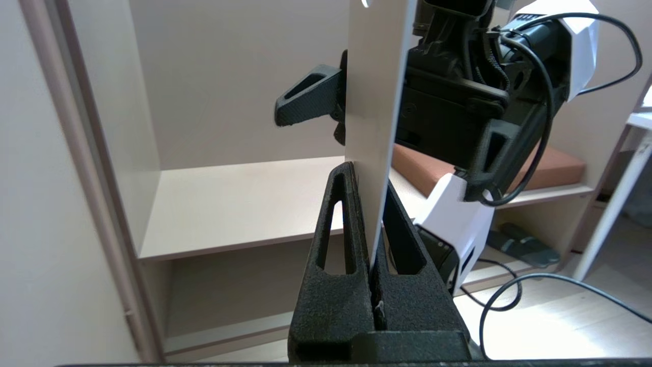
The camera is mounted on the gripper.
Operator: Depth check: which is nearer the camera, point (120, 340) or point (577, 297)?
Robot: Point (120, 340)
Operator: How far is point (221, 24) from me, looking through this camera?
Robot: 966 millimetres
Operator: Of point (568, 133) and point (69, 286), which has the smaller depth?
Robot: Point (69, 286)
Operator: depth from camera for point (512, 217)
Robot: 1489 millimetres
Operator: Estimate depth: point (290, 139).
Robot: 1188 millimetres
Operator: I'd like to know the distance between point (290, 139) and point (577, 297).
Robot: 1241 millimetres
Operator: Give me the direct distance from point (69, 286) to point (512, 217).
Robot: 1581 millimetres
